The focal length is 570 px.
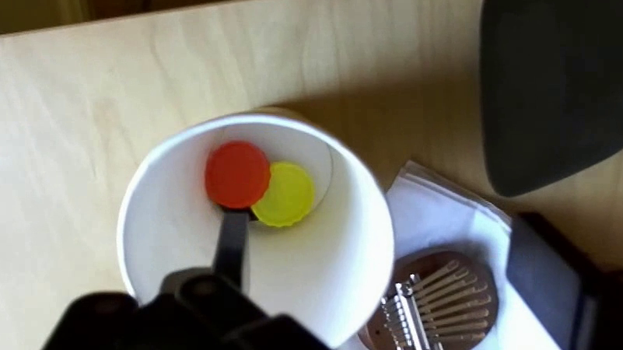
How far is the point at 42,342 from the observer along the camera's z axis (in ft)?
1.019

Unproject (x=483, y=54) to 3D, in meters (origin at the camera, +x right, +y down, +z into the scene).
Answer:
(0.066, -0.047, 0.224)

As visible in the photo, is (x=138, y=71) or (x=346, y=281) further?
(x=138, y=71)

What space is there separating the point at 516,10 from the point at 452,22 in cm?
4.5

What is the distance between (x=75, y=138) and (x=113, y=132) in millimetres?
20

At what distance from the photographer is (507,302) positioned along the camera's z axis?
27.9cm

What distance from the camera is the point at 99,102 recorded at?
0.274m

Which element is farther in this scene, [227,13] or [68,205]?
[68,205]

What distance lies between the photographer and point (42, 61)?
0.268 m

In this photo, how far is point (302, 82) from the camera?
0.897 feet

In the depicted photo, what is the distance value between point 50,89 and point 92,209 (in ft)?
0.211

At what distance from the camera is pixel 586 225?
29.8 cm

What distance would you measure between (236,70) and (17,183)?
128 millimetres

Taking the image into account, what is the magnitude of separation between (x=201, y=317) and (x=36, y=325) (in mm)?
243

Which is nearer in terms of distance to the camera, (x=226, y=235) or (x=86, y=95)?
(x=226, y=235)

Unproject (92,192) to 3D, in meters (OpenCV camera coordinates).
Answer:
(-0.112, 0.009, 0.287)

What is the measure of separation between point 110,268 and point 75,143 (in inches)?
2.72

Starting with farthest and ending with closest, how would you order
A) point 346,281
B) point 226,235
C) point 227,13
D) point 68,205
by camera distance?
point 68,205, point 227,13, point 346,281, point 226,235

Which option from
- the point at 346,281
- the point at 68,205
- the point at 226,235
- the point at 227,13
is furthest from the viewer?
the point at 68,205

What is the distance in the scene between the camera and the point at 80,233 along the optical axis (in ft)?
0.961

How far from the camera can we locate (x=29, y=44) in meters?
0.266

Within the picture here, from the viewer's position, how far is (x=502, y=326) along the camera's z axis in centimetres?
28.2

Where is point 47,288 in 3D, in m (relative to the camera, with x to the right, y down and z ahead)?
(-0.143, 0.062, 0.301)
